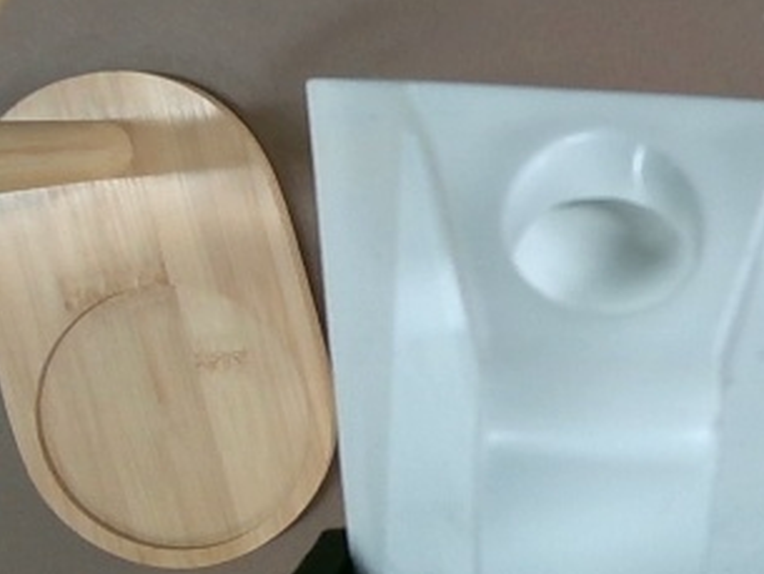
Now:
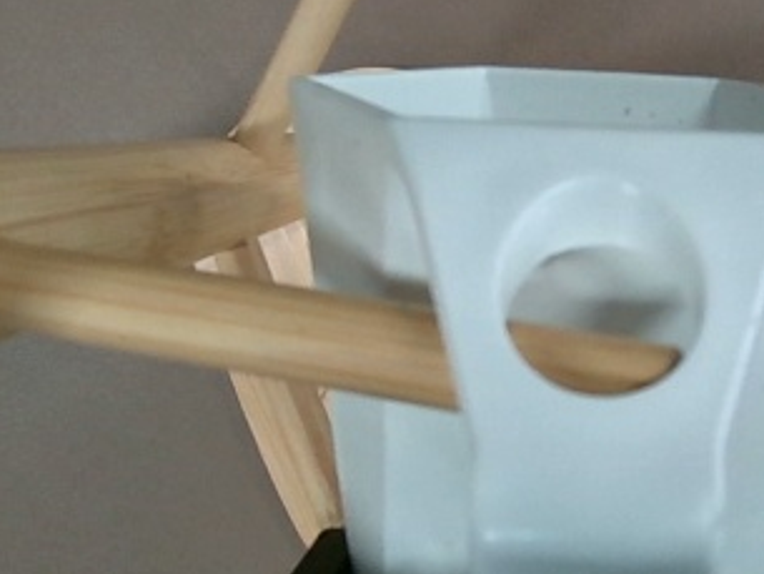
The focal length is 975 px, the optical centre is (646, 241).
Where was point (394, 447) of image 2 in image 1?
moved
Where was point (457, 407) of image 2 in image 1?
moved
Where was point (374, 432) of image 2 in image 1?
moved
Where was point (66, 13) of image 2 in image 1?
out of view
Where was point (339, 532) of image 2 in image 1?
on the gripper
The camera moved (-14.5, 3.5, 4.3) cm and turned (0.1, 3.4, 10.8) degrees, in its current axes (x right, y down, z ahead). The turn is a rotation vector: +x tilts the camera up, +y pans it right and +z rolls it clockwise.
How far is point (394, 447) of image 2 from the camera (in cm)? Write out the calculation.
Same point in image 1: it moved, so can't triangulate
Estimated depth ≈ 11.6 cm
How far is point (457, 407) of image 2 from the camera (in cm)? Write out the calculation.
Same point in image 1: it moved, so can't triangulate
Estimated depth ≈ 10.8 cm
